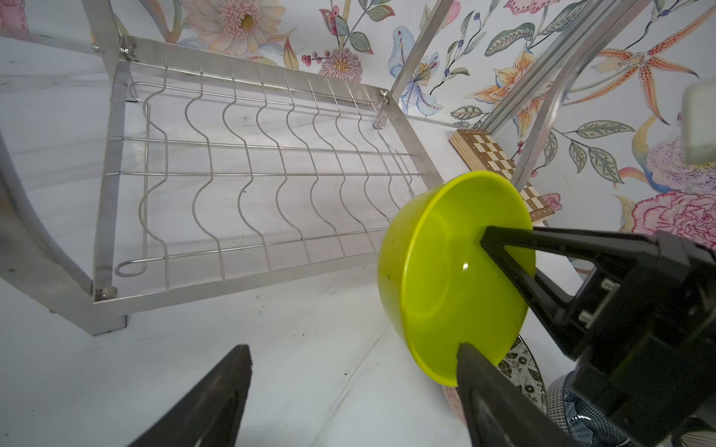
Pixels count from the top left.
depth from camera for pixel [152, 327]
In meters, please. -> about 0.207 meters
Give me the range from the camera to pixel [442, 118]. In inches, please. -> about 26.7 inches
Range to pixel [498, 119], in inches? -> about 27.3 inches
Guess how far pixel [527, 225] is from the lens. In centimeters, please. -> about 16.4 centimeters
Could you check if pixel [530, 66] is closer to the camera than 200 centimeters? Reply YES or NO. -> YES
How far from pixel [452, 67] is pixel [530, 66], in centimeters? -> about 21.0 centimeters
